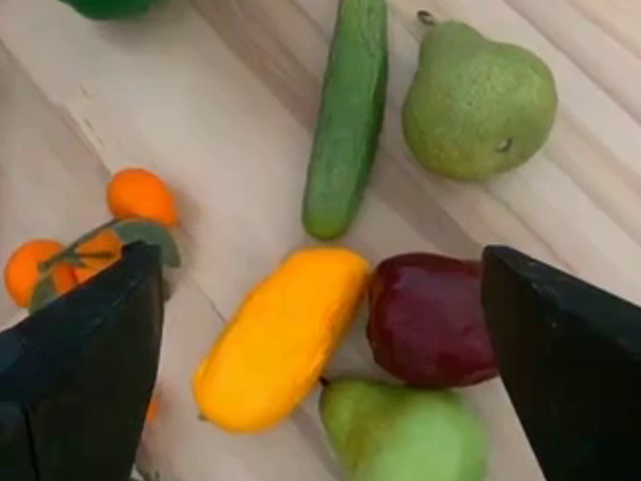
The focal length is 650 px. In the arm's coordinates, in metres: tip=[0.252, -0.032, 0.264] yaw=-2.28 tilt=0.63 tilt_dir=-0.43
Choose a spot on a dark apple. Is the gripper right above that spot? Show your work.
Dark apple: pixel (431, 319)
Spot straight below the gripper: (378, 303)
Error right in the picture ≈ 0.025 m
Error up in the picture ≈ -0.008 m
Picture right, in the arm's axes = (cos(yaw), sin(yaw)) = (cos(-2.28), sin(-2.28)) = (-0.651, -0.759)
Picture up, in the arm's axes = (-sin(yaw), cos(yaw)) = (0.759, -0.651)
Move = error right * picture right + error up * picture up = 0.025 * (-0.651, -0.759) + (-0.008) * (0.759, -0.651) = (-0.022, -0.014) m
Target = tip + move = (0.252, -0.032) + (-0.022, -0.014) = (0.230, -0.046) m
Distance to move = sqrt((-0.022)^2 + (-0.014)^2) = 0.026 m
Lined up (within 0.02 m)? 0.026 >= 0.02, so no
